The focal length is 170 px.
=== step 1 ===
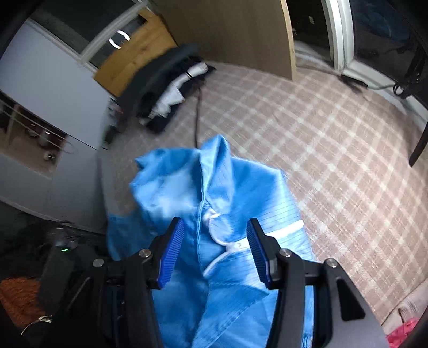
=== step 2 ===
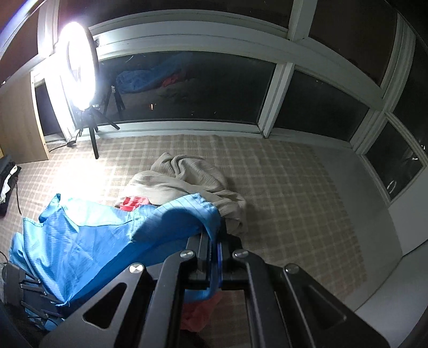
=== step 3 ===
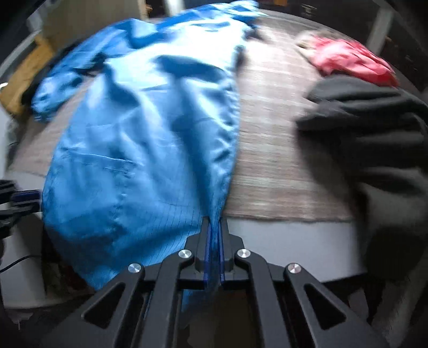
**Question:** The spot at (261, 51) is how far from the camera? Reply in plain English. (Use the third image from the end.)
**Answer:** The distance from the camera to the spot at (261, 51) is 280 mm.

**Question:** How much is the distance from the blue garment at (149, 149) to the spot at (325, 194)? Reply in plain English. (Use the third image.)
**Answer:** distance from the blue garment at (149, 149) to the spot at (325, 194) is roughly 199 mm

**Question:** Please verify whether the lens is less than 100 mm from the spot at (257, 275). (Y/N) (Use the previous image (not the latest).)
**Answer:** Y

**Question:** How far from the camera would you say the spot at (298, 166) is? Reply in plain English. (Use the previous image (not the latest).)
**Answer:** The distance from the camera to the spot at (298, 166) comes out to 573 mm.

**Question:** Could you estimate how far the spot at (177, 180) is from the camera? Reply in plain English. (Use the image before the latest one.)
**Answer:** The distance from the camera to the spot at (177, 180) comes out to 407 mm.

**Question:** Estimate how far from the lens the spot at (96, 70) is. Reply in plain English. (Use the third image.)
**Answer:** The z-distance from the camera to the spot at (96, 70) is 308 mm.

